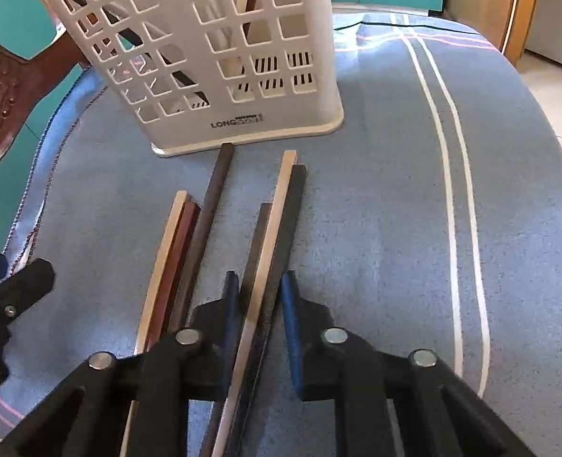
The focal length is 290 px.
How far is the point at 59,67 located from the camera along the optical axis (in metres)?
0.177

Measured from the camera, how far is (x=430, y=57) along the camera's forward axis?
0.570ft

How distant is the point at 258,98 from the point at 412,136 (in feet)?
0.300

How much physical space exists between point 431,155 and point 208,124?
0.133m

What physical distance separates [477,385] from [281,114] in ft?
0.568

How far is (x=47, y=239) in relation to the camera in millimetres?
165

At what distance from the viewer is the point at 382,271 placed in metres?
0.126

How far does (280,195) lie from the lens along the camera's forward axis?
14.7 cm

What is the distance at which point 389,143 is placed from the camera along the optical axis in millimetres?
155

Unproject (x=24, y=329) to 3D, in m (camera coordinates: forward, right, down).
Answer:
(0.135, -0.175, 0.075)

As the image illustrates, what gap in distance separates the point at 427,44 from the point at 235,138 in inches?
6.95

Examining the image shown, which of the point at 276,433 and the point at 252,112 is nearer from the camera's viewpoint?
the point at 276,433

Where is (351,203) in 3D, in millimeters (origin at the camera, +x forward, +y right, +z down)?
(145, 35, -13)

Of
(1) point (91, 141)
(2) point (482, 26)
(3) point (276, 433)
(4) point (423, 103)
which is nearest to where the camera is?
(3) point (276, 433)

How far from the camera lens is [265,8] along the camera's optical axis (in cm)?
10.2

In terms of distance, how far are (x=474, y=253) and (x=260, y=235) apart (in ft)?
0.354

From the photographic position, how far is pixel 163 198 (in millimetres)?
169

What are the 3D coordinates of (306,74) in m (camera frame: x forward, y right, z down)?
(0.136, 0.014, -0.079)

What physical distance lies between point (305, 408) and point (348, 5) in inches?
59.91

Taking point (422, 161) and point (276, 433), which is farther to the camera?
point (422, 161)

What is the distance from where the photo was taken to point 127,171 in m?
0.185

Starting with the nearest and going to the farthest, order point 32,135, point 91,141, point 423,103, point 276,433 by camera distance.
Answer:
1. point 276,433
2. point 423,103
3. point 91,141
4. point 32,135

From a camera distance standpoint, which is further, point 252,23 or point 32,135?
point 32,135
